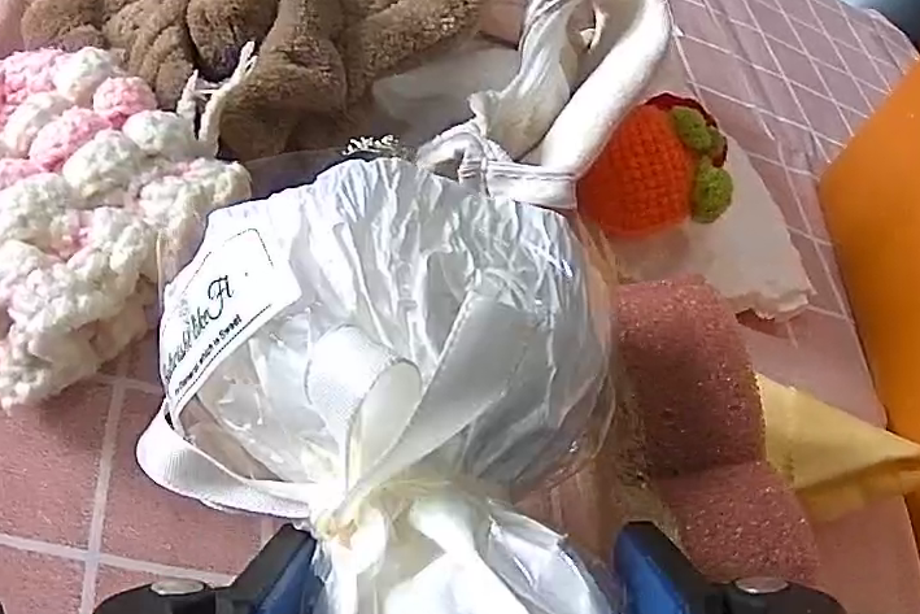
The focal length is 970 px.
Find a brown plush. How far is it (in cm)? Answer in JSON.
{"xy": [340, 9], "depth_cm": 25.3}
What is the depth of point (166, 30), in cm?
24.4
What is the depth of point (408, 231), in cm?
14.5
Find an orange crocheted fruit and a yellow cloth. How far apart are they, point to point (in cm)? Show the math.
Orange crocheted fruit: pixel (636, 191), depth ≈ 28.7 cm
Yellow cloth: pixel (831, 454), depth ≈ 25.5 cm
Gap across the image ≈ 9.1 cm
Depth gap = 28.7 - 25.5 = 3.2 cm
Total distance = √(gap across the image² + depth gap²) = √(9.1² + 3.2²) = 9.6 cm
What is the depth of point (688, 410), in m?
0.188
